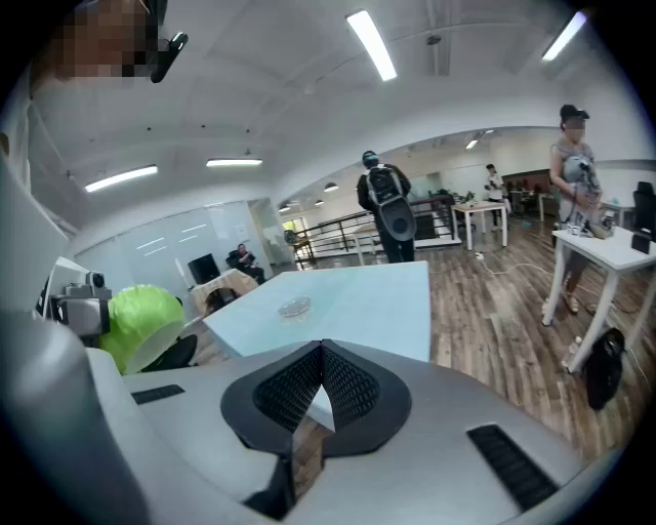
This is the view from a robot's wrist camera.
the dish at [295, 306] distance from lens (metres):
0.7
the spot at pixel [206, 221] depth (from camera) (metres):
2.9
point-to-point distance the dish at [295, 306]–the spot at pixel [254, 336] (metres):
0.2
the spot at pixel [412, 338] depth (from camera) (metres):
0.4
